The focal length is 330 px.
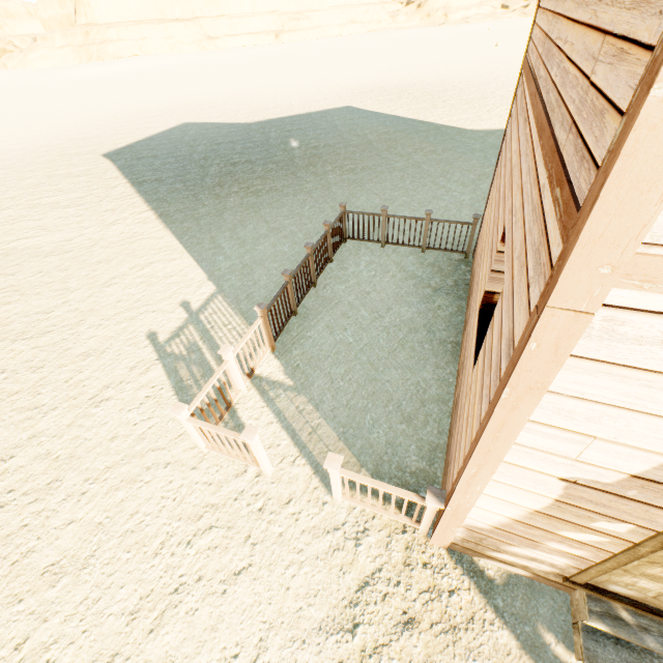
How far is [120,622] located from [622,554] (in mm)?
4587

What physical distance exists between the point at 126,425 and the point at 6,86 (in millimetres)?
68126

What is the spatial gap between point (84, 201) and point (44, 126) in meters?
18.0

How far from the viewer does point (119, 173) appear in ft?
46.5

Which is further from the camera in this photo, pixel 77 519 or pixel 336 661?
pixel 77 519

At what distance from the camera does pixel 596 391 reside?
156 cm

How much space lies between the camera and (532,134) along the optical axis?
2.86 metres

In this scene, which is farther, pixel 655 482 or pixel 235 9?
pixel 235 9

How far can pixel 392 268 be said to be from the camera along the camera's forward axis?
764 cm

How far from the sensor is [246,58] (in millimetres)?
52875

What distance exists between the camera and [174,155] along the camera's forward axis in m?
15.5

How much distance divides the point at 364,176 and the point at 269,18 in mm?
87320

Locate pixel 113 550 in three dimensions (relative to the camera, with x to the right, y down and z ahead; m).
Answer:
(-2.54, 2.55, 3.86)

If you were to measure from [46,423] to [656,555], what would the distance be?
735 cm

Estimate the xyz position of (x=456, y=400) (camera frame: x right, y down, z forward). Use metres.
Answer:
(1.70, 0.94, 4.53)

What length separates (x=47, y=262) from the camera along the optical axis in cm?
895

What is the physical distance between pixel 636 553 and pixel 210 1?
3972 inches

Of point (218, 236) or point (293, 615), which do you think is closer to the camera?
point (293, 615)

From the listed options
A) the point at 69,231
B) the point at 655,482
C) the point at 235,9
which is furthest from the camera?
the point at 235,9

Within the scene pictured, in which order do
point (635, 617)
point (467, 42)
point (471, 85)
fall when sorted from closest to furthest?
point (635, 617)
point (471, 85)
point (467, 42)

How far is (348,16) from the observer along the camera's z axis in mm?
78625

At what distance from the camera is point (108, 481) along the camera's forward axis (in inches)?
176

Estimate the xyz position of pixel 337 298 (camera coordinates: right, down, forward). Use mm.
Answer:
(120, -686, 6973)
